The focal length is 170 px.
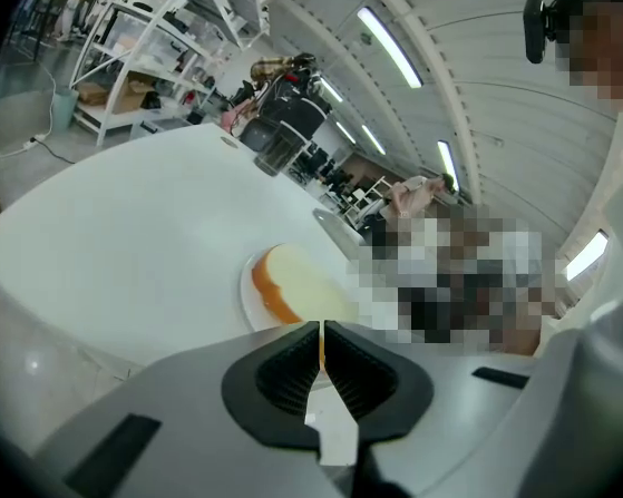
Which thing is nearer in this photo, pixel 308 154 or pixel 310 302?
pixel 310 302

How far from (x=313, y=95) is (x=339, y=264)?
0.443 meters

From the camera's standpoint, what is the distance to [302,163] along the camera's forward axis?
4849 mm

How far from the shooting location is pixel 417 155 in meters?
3.603

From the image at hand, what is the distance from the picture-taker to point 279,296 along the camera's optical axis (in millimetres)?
151

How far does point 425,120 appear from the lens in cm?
234.1

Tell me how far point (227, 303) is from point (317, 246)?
0.250 metres

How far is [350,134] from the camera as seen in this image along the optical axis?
14.453 feet

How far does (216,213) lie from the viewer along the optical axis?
208 millimetres

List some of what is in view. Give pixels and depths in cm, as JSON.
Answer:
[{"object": "bread", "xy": [292, 283], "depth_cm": 17.2}]

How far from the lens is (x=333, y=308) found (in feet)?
0.630

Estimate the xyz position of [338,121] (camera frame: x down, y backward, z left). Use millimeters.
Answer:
(-3833, -4252, -761)

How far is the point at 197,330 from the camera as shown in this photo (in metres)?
0.108

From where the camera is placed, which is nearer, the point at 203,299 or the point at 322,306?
the point at 203,299

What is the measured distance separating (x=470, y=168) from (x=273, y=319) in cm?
364.9

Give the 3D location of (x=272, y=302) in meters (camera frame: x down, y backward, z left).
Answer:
(0.050, -0.154, 0.036)

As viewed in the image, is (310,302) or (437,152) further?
(437,152)

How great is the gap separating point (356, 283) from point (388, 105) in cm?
444.2
